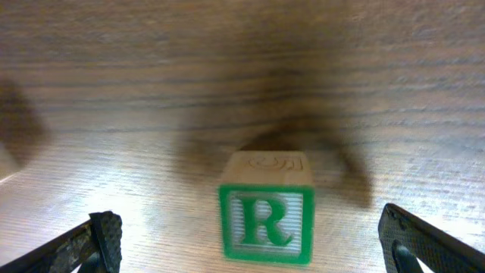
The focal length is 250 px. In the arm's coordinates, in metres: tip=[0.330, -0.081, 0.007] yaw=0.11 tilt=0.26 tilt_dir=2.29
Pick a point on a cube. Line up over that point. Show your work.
Cube: at (267, 190)
Going straight down, the gripper lands at: (240, 224)
Error right in the image ≈ 0.009 m
Error up in the image ≈ 0.022 m
Image right, in the arm's axes = (cos(yaw), sin(yaw)) = (cos(0.11), sin(0.11)) = (0.994, 0.110)
Image up, in the arm's axes = (-sin(yaw), cos(yaw)) = (-0.110, 0.994)
Move = error right · image right + error up · image up = 0.009 · (0.994, 0.110) + 0.022 · (-0.110, 0.994) = (0.007, 0.023) m
Goal = tip + move = (0.330, -0.081) + (0.007, 0.023) = (0.337, -0.058) m
Length of the move = √(0.007² + 0.023²) = 0.024 m
Lined up before moving (within 0.02 m)? 0.024 ≥ 0.02, so no
